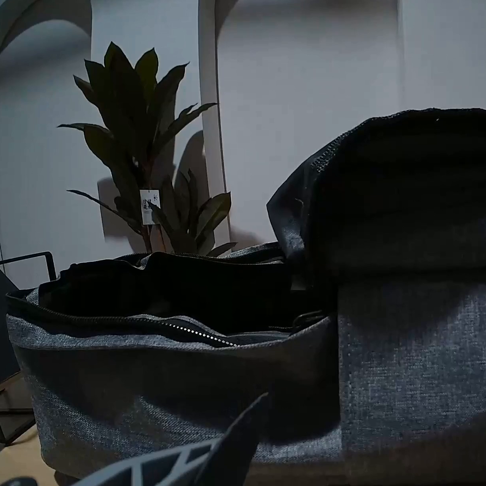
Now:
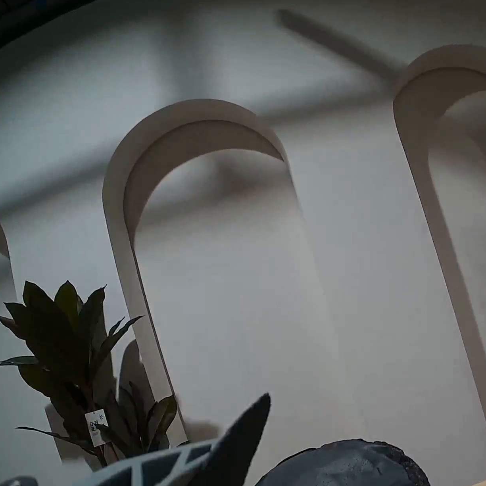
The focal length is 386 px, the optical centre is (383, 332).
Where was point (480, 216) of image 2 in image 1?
out of view
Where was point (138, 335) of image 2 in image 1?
[205, 125]
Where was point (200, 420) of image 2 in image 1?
[245, 231]
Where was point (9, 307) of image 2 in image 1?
[88, 66]
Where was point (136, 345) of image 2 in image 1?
[201, 135]
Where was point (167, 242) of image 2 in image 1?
[252, 41]
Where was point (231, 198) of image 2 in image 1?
[329, 10]
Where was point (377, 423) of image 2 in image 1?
hidden
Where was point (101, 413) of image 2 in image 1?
[155, 194]
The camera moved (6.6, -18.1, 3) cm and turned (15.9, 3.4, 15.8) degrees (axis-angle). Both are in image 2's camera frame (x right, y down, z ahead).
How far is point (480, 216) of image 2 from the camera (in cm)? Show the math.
In image 1: out of view, so can't triangulate
Depth ≈ 188.3 cm
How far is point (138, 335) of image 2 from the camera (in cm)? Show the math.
In image 1: (205, 125)
Lens distortion: too large to triangulate
Depth ≈ 149.6 cm
